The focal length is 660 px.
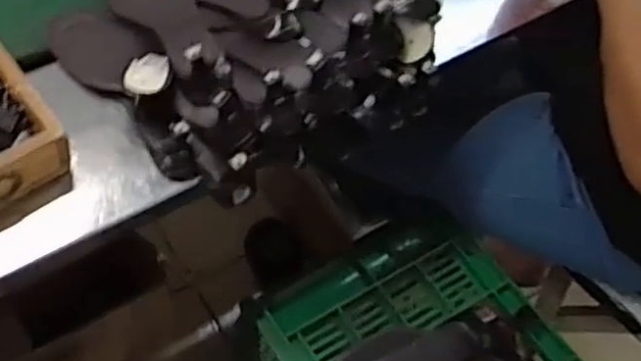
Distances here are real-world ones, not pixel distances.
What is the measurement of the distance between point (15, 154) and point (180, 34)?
8.24 inches

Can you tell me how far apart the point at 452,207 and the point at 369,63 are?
38.5 cm

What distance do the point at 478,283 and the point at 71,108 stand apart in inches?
21.98

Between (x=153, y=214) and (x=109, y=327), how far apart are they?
1.646 ft

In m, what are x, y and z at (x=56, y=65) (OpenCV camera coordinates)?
(-0.272, -0.120, 0.631)

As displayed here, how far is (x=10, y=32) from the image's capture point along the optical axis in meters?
0.653

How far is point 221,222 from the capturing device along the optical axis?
1476mm

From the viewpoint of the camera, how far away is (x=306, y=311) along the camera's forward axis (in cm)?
82.4

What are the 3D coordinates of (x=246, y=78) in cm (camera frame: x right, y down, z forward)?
(-7.3, -9.5, 61.7)

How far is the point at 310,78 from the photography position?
0.589 metres

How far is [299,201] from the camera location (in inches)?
54.94

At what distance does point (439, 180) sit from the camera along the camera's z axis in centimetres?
99.8

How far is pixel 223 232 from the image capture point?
1480mm

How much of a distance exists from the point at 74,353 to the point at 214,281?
0.504 meters

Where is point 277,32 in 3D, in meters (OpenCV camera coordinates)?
(-0.044, -0.140, 0.628)

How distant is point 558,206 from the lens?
0.854 metres

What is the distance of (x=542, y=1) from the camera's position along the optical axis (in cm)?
91.5
